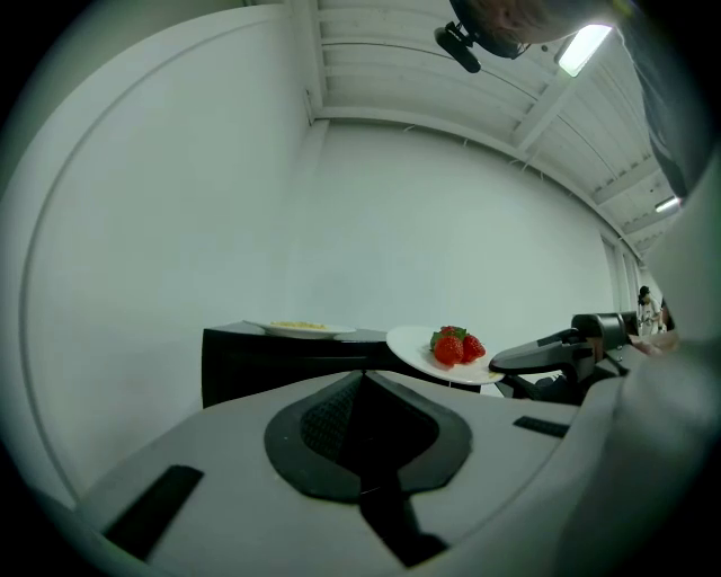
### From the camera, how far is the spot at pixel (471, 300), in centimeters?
98.6 centimeters or so.

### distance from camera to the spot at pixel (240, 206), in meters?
Roughly 0.588 meters.

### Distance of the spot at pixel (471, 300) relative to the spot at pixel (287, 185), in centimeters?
Close to 141.0 centimeters.

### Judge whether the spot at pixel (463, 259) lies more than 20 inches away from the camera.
yes

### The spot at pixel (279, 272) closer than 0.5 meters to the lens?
no

